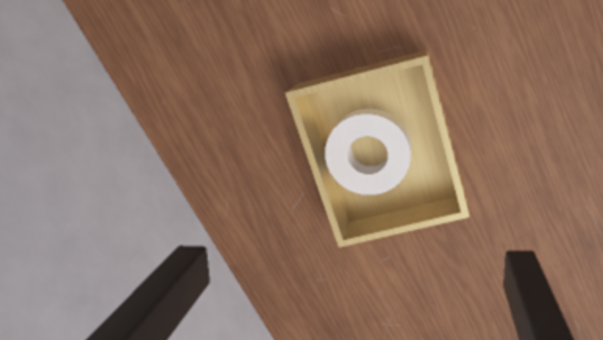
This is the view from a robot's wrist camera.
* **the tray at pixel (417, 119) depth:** 38.4 cm
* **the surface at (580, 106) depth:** 35.1 cm
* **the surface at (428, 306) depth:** 44.5 cm
